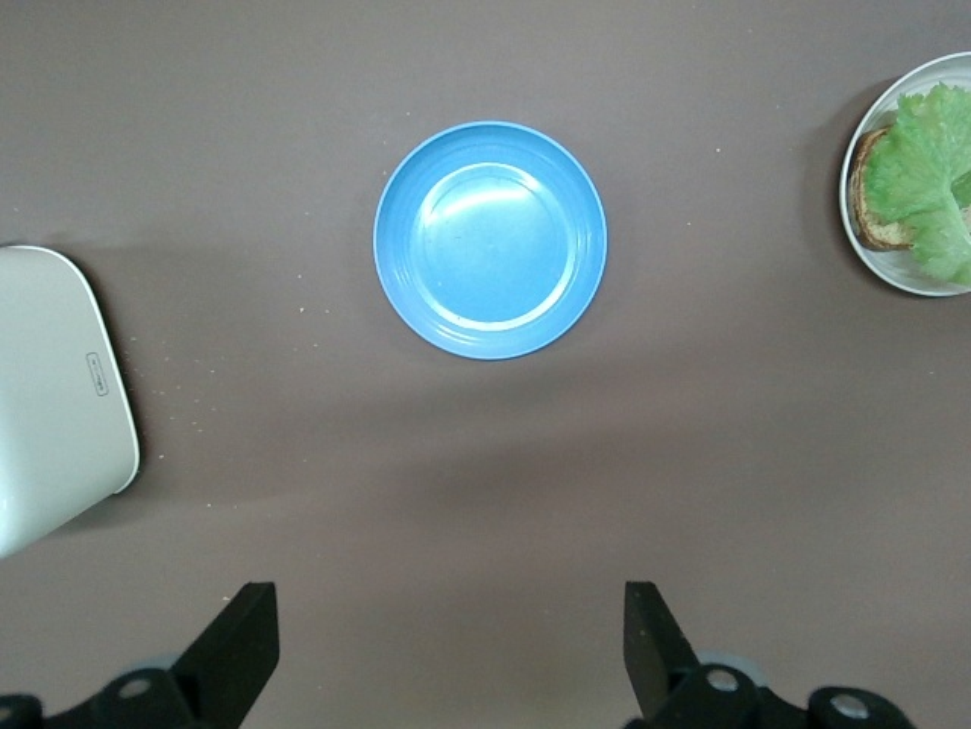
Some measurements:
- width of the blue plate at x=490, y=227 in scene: 0.198 metres
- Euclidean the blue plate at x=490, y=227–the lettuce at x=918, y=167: 0.352 metres
